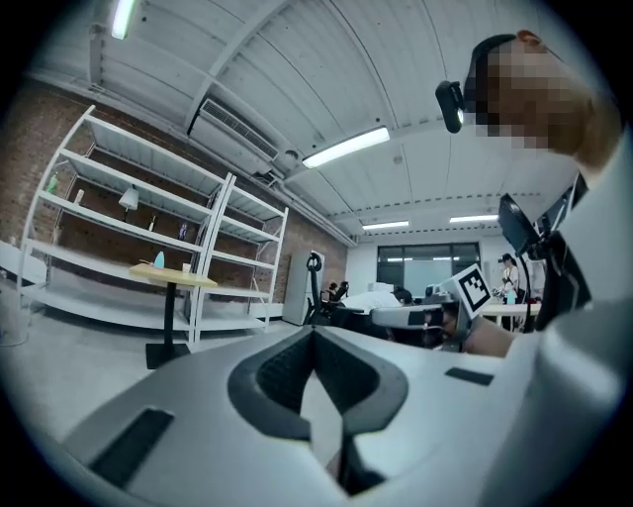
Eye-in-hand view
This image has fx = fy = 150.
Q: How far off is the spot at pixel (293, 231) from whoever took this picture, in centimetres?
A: 339.6 cm
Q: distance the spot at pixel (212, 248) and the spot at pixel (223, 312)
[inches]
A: 45.1 in
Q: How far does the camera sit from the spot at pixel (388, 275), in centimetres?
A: 482.2 cm
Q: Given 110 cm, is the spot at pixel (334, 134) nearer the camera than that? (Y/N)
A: N
